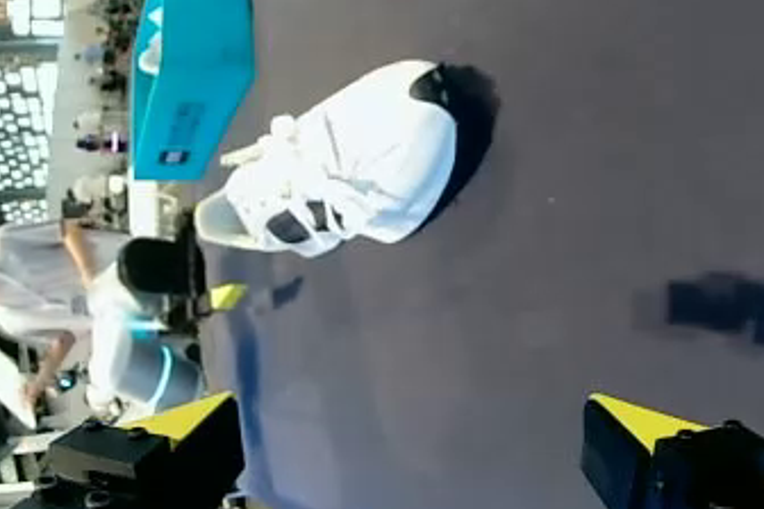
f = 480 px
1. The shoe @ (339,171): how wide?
In reality, the shoe @ (339,171) is 0.094 m wide.
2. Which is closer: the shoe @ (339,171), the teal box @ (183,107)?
Looking at the shoe @ (339,171) and the teal box @ (183,107), the camera sits closer to the shoe.
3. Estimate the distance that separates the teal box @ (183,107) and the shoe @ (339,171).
The vector from the teal box @ (183,107) to the shoe @ (339,171) has a length of 0.453 m.
